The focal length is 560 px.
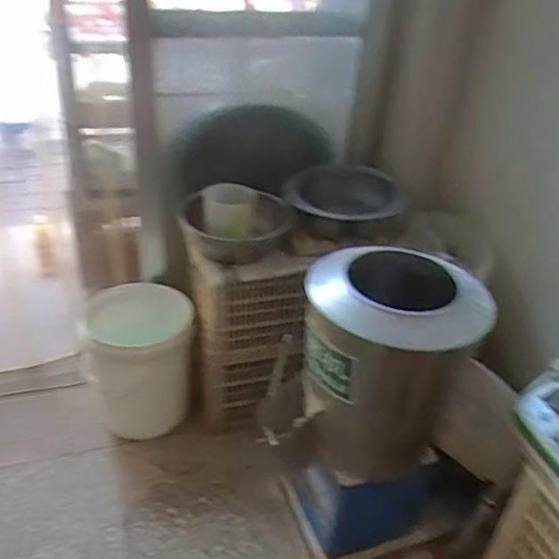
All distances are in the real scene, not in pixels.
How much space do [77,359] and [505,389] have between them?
1.367 meters

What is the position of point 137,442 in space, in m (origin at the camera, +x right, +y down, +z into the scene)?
(-0.417, 0.479, 1.658)

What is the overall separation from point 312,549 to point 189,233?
84.9cm

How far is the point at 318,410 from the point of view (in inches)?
47.57

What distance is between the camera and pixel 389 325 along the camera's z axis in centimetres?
108.5

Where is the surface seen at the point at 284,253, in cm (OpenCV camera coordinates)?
(1.3, -7.2, 154.4)

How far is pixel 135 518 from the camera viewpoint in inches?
57.75

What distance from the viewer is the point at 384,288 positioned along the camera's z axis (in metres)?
1.215

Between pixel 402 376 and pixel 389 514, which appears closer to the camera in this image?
pixel 402 376

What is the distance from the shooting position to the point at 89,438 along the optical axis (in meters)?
1.625

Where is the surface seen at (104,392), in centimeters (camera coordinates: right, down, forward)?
(-49.2, 31.7, 158.8)

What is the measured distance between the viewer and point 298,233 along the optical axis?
1.521 m

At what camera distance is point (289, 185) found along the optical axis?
178.8cm

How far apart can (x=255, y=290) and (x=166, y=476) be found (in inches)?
23.01

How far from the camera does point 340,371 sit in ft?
3.638

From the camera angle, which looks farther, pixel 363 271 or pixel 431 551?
pixel 431 551

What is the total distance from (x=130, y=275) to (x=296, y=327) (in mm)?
928

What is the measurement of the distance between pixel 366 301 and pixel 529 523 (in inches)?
19.35

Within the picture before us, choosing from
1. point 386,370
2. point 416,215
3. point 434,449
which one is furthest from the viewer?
point 416,215

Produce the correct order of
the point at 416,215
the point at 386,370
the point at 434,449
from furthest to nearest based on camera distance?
the point at 416,215 > the point at 434,449 > the point at 386,370

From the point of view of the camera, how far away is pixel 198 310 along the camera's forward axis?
1574mm

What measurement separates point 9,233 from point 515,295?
189.4 cm

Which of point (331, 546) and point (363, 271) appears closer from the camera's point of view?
point (363, 271)
